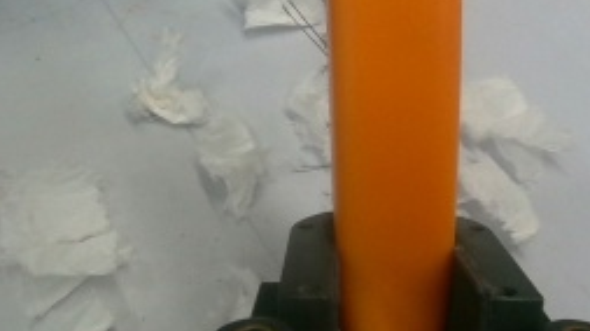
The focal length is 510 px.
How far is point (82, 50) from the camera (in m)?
0.293
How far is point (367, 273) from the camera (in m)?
0.089
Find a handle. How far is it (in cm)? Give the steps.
Location: (392, 148)
Edge pixels: (334, 228), (453, 228)
Size in the image = 453 - 334 = 119 px
Real size ~ 2.1 cm
Depth = focal length * real size / size in the image = 510 * 2.1 / 119 = 9.0 cm
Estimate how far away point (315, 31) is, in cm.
30.5
